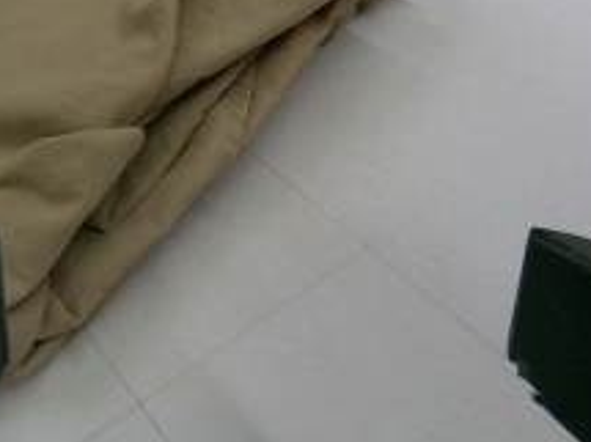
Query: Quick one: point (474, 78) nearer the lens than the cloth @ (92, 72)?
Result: no
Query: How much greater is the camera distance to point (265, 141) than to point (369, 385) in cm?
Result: 6.6 cm
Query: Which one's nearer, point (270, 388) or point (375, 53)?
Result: point (270, 388)
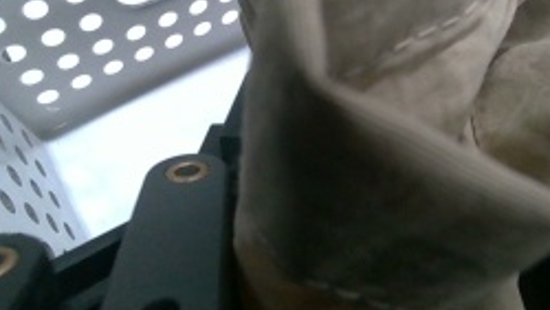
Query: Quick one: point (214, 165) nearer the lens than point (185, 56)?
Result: yes
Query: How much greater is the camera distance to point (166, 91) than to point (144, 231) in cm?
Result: 18.2 cm
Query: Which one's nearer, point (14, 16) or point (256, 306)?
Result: point (256, 306)
